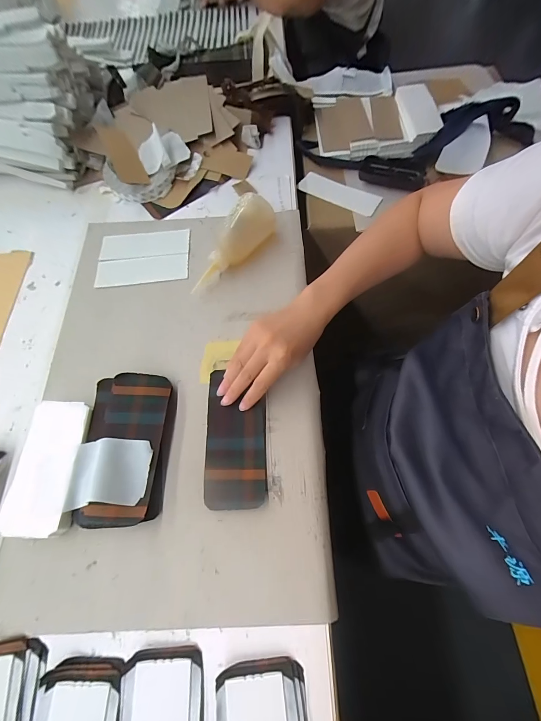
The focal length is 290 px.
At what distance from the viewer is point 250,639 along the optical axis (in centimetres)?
28.3

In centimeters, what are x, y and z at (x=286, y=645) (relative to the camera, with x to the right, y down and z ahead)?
(1.5, 27.5, 28.0)

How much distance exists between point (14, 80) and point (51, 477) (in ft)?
2.065

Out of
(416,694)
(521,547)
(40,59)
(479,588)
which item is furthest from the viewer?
(416,694)

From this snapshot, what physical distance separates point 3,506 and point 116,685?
216 mm

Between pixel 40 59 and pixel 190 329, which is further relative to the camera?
pixel 40 59

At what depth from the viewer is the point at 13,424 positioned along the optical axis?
383 millimetres

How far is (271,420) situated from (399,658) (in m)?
1.096

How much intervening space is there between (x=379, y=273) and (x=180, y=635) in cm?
46.9

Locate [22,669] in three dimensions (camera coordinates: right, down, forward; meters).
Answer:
(-0.244, 0.304, 0.284)

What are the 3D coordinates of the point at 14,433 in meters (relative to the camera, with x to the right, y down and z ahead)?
(-0.334, 0.095, 0.378)

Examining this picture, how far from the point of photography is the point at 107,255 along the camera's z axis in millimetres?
473

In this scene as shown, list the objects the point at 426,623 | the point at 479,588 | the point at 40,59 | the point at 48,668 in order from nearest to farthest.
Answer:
the point at 479,588 < the point at 48,668 < the point at 40,59 < the point at 426,623

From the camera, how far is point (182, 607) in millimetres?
297

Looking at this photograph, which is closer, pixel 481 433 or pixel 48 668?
pixel 481 433

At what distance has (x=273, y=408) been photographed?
366mm

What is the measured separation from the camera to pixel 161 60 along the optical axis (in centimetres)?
65.4

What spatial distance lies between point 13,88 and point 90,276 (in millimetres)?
343

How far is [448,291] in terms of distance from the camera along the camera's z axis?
2.341ft

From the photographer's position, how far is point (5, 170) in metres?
0.528

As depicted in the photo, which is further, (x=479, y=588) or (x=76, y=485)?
(x=76, y=485)

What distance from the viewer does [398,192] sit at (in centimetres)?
51.6

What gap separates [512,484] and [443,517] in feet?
0.279
